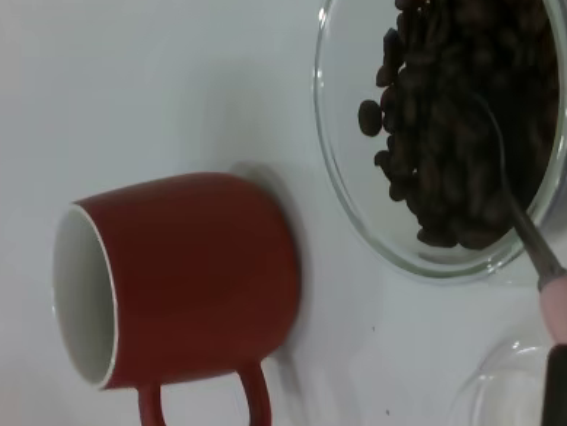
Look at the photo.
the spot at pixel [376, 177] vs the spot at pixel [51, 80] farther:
the spot at pixel [51, 80]
